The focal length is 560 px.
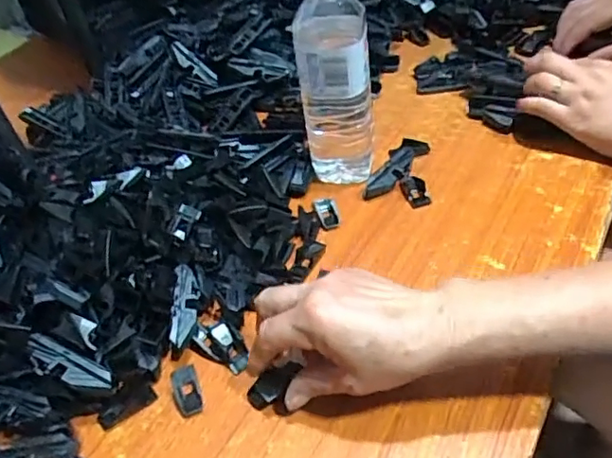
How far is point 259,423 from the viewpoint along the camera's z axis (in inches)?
15.60

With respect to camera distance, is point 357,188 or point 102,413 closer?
point 102,413

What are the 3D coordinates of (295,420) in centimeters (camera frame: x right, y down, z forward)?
(-0.8, 13.5, 39.4)

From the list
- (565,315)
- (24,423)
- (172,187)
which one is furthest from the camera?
(172,187)

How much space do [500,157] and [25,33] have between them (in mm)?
859

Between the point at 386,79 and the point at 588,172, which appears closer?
the point at 588,172

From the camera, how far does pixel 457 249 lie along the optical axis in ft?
1.606

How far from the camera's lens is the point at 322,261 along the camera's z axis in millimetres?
493

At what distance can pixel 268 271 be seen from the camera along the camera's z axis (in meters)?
0.488

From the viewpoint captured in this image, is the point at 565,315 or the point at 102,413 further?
the point at 102,413

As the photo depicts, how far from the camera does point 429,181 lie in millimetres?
554

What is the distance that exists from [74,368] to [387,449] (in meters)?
0.225

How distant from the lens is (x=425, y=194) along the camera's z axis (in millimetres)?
544

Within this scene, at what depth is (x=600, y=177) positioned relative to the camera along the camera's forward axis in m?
0.529

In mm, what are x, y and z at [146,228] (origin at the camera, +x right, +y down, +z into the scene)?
(-139, 0, 486)

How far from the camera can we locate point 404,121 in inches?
25.04

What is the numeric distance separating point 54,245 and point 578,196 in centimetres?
46.3

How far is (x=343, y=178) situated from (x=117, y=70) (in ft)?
1.127

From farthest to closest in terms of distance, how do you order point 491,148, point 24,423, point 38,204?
point 491,148
point 38,204
point 24,423

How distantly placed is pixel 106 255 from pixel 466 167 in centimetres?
35.5

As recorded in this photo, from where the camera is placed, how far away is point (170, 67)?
0.706 m

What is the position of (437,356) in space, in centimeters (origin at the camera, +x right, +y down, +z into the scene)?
(7.8, 7.6, 33.1)

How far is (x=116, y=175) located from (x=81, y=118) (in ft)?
0.669
